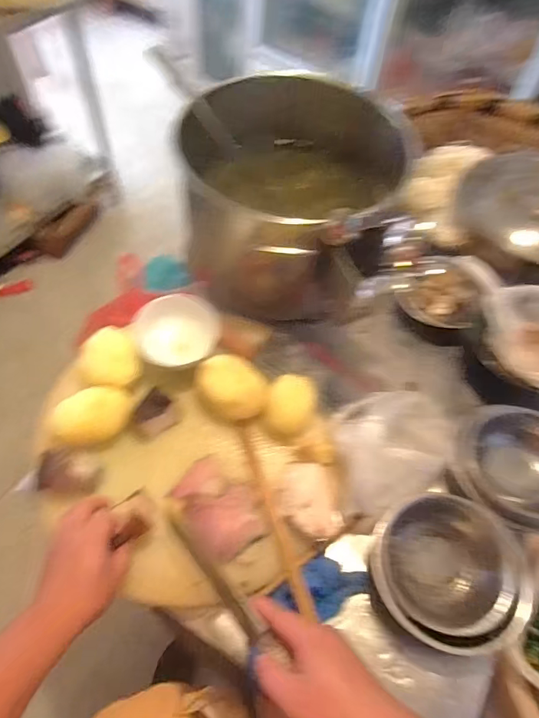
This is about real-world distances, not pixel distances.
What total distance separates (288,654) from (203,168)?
671mm

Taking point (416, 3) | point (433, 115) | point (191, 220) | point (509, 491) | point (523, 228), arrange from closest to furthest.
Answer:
point (509, 491)
point (191, 220)
point (523, 228)
point (433, 115)
point (416, 3)

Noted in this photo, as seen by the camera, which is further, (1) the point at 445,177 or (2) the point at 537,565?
(1) the point at 445,177

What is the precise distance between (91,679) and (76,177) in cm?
177.5

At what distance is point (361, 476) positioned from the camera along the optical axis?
522mm

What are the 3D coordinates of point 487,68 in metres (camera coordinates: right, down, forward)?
(0.744, -0.996, 1.631)

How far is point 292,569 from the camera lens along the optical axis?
19.29 inches

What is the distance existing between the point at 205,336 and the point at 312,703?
17.22 inches

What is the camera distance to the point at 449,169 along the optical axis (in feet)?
3.16

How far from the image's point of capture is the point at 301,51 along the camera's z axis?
216.4 cm

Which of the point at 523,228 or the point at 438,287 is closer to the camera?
the point at 438,287

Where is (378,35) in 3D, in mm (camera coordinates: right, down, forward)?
(402, -1204, 1753)

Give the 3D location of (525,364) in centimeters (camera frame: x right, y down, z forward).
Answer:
(37.4, 1.1, 67.3)

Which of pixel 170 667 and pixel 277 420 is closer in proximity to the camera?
pixel 277 420

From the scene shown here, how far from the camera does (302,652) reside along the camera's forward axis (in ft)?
1.12

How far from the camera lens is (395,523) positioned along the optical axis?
0.53 meters

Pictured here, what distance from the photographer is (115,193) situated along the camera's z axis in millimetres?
1996

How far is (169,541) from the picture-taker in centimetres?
50.1

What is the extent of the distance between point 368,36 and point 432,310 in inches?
59.52

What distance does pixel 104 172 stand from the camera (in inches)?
75.07

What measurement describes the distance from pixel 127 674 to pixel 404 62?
7.329ft

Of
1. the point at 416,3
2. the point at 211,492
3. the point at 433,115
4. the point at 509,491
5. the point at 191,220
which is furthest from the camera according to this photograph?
the point at 416,3

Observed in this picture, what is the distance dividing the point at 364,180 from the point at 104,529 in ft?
2.19
